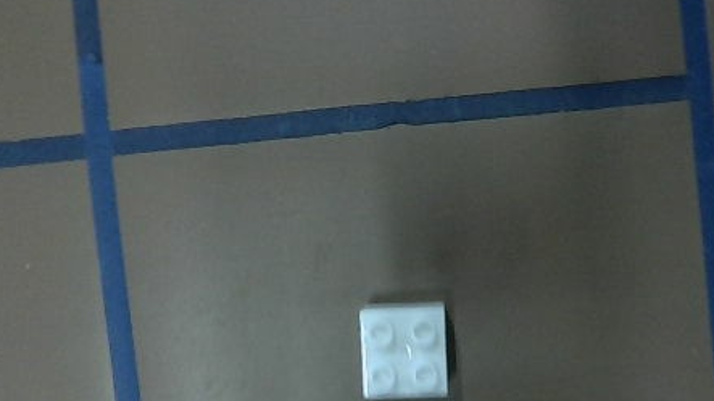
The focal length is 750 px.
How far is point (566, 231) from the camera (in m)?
0.30
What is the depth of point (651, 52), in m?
0.30
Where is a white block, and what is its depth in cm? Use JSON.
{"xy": [402, 335], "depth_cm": 28.1}
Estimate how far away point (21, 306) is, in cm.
30.1
